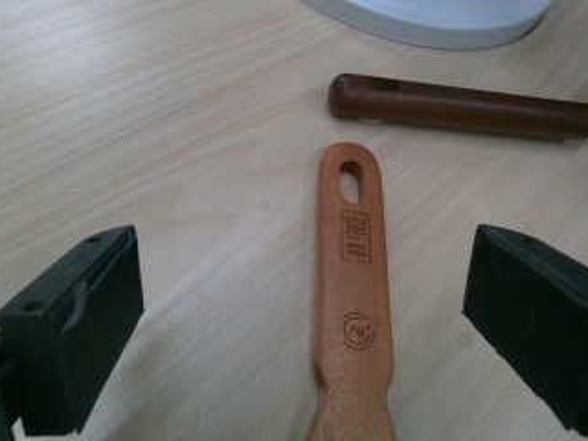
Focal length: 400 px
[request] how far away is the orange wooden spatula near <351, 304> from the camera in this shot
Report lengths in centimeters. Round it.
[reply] Depth: 13 cm.
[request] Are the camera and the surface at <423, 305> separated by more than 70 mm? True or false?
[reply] true
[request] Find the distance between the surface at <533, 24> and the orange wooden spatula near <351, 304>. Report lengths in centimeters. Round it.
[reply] Best guess: 22 cm.
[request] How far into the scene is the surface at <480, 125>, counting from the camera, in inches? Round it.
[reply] The surface at <480, 125> sits about 7 in away.
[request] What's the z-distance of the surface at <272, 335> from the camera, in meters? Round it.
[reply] 0.13 m.
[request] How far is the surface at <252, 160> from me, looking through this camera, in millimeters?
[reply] 162 mm, roughly.
